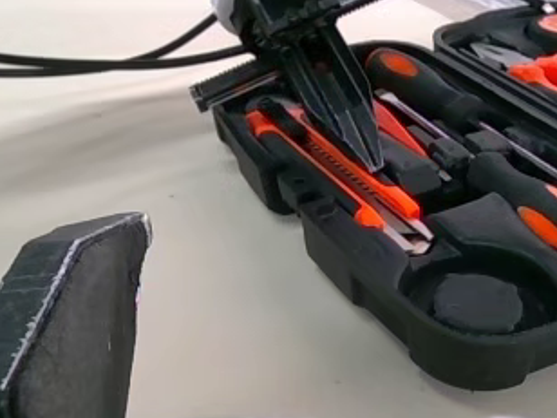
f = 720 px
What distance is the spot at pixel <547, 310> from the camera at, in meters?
roughly 0.255m
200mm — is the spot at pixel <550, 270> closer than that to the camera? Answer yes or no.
no
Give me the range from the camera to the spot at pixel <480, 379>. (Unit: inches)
roughly 9.5in
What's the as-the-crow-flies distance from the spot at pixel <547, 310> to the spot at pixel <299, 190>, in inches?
roughly 4.5in
